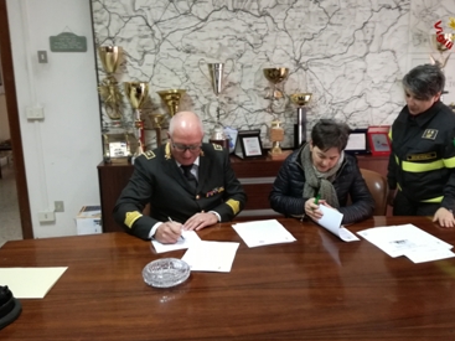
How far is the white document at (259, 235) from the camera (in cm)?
202.4
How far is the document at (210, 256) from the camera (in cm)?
176.5
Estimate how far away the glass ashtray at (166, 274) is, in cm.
156.5
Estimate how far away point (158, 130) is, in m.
3.006
